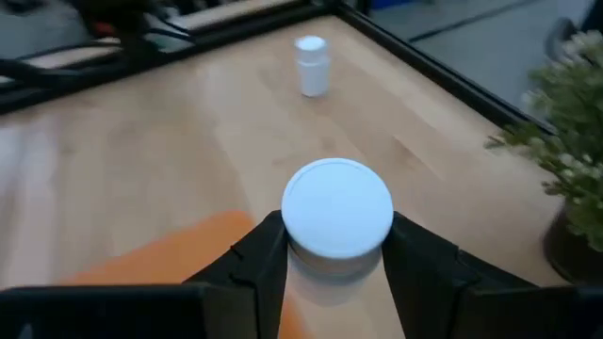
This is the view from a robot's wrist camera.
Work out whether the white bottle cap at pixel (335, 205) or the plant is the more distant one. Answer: plant
